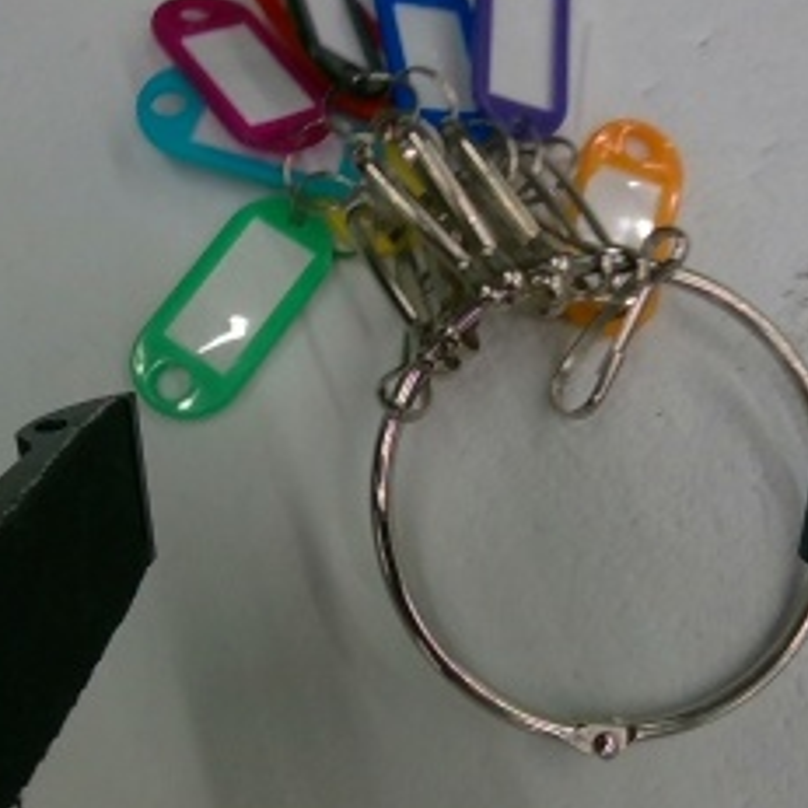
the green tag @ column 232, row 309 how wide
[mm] Around 22 millimeters across.
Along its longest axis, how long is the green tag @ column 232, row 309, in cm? Approximately 4.8 centimeters.
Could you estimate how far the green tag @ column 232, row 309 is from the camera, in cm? Its depth is about 14.5 centimeters.
